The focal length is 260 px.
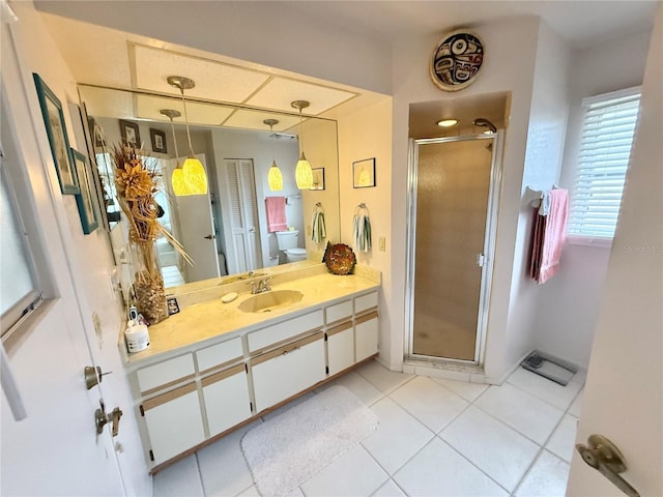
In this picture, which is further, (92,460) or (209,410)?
(209,410)

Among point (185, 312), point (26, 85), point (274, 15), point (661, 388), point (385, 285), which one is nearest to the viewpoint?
point (661, 388)

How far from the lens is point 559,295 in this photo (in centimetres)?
227

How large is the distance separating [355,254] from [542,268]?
1431mm

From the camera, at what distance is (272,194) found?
2293mm

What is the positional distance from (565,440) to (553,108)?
86.4 inches

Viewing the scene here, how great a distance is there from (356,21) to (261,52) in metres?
0.63

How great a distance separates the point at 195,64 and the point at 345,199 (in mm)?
1453

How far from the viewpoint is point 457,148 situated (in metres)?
2.27

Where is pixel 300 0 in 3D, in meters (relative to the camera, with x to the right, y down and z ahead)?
(-0.15, -1.22, 1.30)

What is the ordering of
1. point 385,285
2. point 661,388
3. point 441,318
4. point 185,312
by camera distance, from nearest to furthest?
point 661,388 < point 185,312 < point 385,285 < point 441,318

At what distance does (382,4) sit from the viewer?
4.57 feet

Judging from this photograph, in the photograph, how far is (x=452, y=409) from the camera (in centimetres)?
191

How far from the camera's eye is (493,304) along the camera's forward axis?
79.0 inches

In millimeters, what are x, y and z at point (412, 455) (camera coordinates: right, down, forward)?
(490, 1246, 1591)

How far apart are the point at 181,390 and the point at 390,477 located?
124cm

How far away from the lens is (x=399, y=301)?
218 cm

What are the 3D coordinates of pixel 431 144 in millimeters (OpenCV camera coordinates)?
(815, -848, 2150)

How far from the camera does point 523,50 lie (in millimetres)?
1582

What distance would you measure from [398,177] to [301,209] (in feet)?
3.12

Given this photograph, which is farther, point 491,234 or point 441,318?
point 441,318

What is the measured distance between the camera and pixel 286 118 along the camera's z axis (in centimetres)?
213

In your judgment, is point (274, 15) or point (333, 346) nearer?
point (274, 15)
